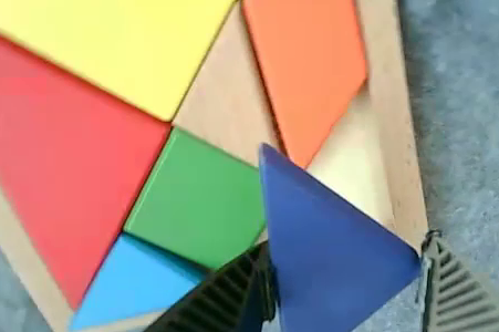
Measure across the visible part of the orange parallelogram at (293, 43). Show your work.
True size ≈ 2.6 cm
Opposite edges: (254, 51), (360, 31)
Size in the image = sqrt((360 - 254)^2 + (51 - 31)^2) = 108 px
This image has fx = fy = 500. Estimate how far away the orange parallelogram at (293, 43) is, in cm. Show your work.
Depth = focal length * true size / size in the image = 500 * 2.6 / 108 = 12.0 cm
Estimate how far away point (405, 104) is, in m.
0.13
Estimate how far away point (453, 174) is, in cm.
15.0
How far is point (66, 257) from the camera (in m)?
0.14
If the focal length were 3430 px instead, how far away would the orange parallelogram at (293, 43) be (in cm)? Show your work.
Depth = focal length * true size / size in the image = 3430 * 2.6 / 108 = 82.6 cm
